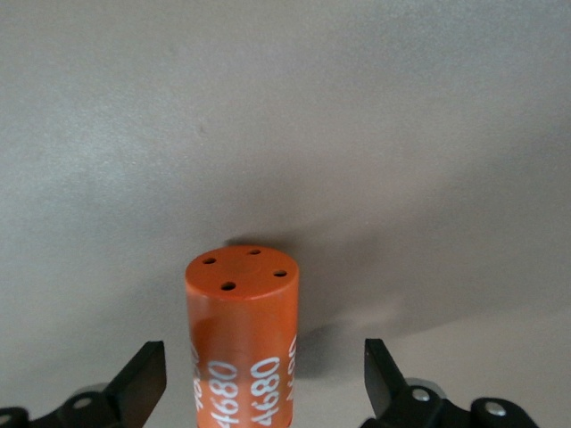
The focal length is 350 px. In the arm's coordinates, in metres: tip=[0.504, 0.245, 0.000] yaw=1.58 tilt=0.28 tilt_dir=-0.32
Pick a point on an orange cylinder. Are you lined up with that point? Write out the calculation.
Orange cylinder: at (243, 339)
Spot straight below the gripper: (266, 348)
Gap right in the image: about -0.003 m
Gap up in the image: about 0.030 m
Image right, in the arm's axes = (cos(yaw), sin(yaw)) = (cos(1.58), sin(1.58)) = (-0.009, 1.000)
Image up, in the arm's axes = (-sin(yaw), cos(yaw)) = (-1.000, -0.009)
Move = gap right * image right + gap up * image up = -0.003 * (-0.009, 1.000) + 0.030 * (-1.000, -0.009) = (-0.030, -0.003) m
Goal = tip + move = (0.504, 0.245) + (-0.030, -0.003) = (0.474, 0.242) m
Length of the move = sqrt((-0.030)^2 + (-0.003)^2) = 0.030 m
Lined up (within 0.02 m)? 0.030 >= 0.02, so no
